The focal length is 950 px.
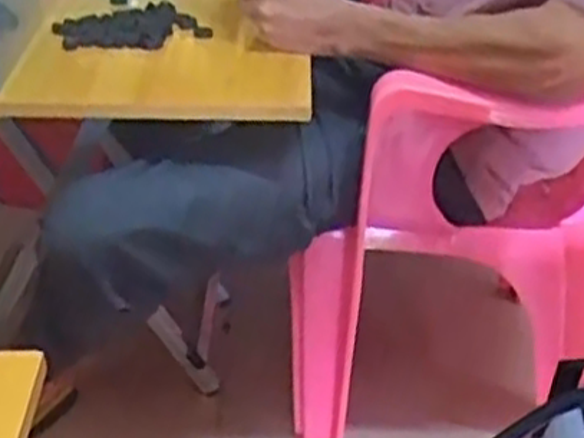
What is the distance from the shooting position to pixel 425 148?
3.364ft

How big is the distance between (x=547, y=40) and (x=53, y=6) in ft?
1.853

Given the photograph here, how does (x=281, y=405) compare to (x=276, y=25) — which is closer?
(x=276, y=25)

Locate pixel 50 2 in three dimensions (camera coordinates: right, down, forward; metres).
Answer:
(-0.281, -0.251, 1.126)

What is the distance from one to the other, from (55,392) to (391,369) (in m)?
0.461

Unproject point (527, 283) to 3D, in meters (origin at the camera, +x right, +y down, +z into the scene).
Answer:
(0.290, 0.080, 1.167)

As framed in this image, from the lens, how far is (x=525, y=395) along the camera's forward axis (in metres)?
1.333

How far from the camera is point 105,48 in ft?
3.373

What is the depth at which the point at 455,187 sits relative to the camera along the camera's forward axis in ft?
3.693

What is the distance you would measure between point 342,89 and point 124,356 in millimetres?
476

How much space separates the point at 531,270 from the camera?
1147 millimetres

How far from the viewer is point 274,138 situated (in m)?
0.955

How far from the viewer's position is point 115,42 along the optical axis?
103.9cm

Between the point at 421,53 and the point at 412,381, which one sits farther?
the point at 412,381

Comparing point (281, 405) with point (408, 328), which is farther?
point (281, 405)

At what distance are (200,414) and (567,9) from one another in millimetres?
752

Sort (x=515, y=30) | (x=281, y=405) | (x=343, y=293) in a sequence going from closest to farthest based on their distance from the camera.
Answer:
1. (x=515, y=30)
2. (x=343, y=293)
3. (x=281, y=405)

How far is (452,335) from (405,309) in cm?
8.0

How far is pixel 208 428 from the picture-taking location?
4.372 ft

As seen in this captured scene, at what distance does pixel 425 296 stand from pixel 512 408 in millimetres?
235

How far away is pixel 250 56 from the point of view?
3.458ft

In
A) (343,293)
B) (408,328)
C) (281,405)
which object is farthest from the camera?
(281,405)

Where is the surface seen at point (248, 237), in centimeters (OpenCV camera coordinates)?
(-4.4, 1.9, 96.7)
